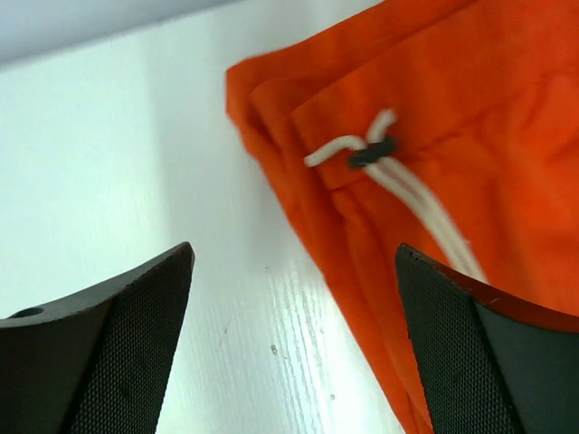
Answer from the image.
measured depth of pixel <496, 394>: 7 centimeters
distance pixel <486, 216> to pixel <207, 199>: 19 centimeters
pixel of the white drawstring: <409, 183>
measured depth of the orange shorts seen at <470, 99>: 19 centimeters
